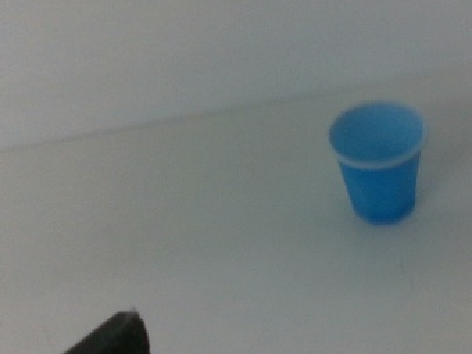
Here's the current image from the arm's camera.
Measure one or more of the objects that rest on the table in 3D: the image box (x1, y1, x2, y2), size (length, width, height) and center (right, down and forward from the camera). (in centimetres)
- blue plastic cup: [329, 101, 426, 224]; [6.6, 6.5, 7.3]; [10.7, -0.4, 46.1] cm

